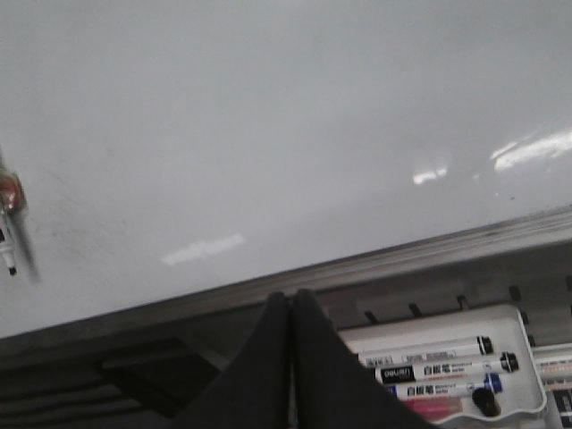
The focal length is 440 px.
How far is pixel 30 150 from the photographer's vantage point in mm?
377

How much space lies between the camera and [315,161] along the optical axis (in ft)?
0.922

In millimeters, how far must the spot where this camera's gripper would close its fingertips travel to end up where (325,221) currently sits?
168

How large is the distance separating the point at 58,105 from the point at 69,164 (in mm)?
48

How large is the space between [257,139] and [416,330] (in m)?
0.224

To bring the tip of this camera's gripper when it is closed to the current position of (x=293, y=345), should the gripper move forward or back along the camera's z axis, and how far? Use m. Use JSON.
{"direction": "back", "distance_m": 0.027}

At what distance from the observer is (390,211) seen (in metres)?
0.266

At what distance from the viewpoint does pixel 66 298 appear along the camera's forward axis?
0.379 meters

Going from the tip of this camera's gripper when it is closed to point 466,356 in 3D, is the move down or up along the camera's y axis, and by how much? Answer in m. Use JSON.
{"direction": "down", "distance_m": 0.091}

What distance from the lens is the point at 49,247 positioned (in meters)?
0.381

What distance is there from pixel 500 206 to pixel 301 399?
0.207 m

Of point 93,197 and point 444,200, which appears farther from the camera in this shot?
point 93,197

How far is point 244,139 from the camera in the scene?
0.299m

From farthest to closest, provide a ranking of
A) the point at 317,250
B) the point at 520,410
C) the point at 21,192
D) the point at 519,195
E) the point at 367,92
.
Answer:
the point at 21,192, the point at 520,410, the point at 317,250, the point at 367,92, the point at 519,195

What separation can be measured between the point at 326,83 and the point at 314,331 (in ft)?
0.691

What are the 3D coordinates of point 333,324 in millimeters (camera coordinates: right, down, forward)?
(42, 113, 413)

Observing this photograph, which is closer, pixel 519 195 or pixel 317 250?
pixel 519 195

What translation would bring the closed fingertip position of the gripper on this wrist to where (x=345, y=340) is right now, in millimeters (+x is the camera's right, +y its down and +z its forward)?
(53, 97, 303)

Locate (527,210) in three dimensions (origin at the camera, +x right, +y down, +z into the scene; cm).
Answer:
(12.8, 0.3, 23.7)

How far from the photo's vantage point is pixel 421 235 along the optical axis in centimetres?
26.0

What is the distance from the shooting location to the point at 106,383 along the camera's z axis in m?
0.538

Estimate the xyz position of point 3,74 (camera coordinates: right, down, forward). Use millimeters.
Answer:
(-247, -112, 380)

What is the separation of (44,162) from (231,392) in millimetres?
366

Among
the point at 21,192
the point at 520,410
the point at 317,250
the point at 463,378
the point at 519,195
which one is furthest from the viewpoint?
the point at 21,192

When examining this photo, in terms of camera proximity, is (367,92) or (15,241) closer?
(367,92)

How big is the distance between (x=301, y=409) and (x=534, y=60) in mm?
230

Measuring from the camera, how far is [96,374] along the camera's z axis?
52.5cm
